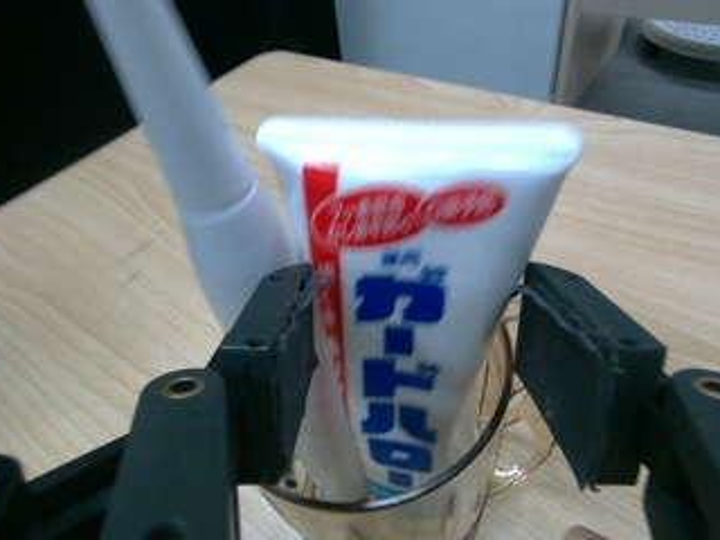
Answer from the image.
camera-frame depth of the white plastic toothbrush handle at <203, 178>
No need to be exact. about 9 cm
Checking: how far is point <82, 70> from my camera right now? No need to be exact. about 116 cm
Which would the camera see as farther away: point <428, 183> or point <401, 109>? point <401, 109>
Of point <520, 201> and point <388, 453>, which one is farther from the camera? point <388, 453>
